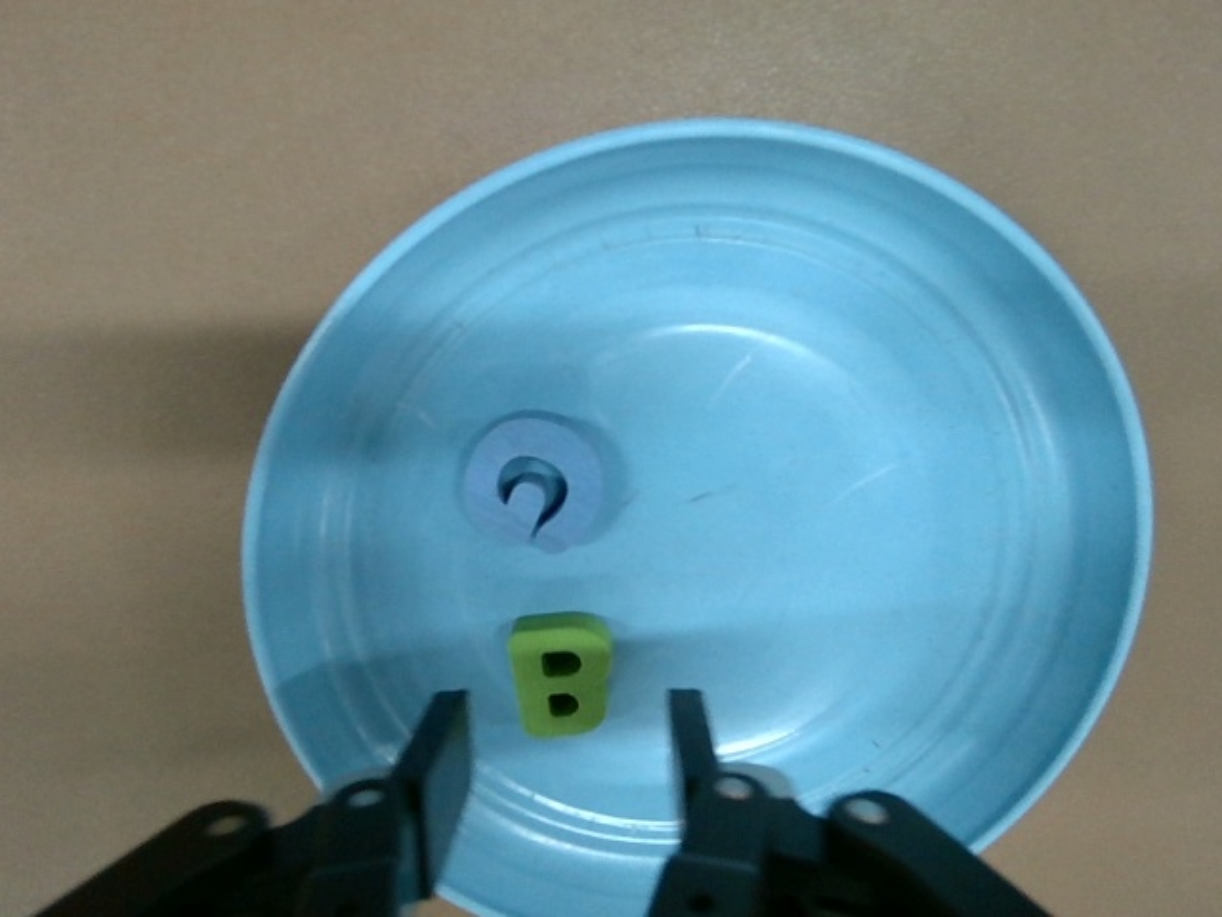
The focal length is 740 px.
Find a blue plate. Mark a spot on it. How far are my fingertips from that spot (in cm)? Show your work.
Where the fingertips would meet: at (566, 730), depth ≈ 16.4 cm
Blue plate: at (850, 409), depth ≈ 17.1 cm
Forward = object depth - fingertip depth = 17.1 - 16.4 = 0.7 cm
Right of the fingertips ≈ 6.5 cm
Down from the fingertips ≈ -7.2 cm
Total distance = √(forward² + right² + down²) = √(0.7² + 6.5² + (-7.2)²) = 9.7 cm
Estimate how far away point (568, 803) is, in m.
0.20
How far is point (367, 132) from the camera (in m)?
0.15
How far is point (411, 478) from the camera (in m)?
0.17
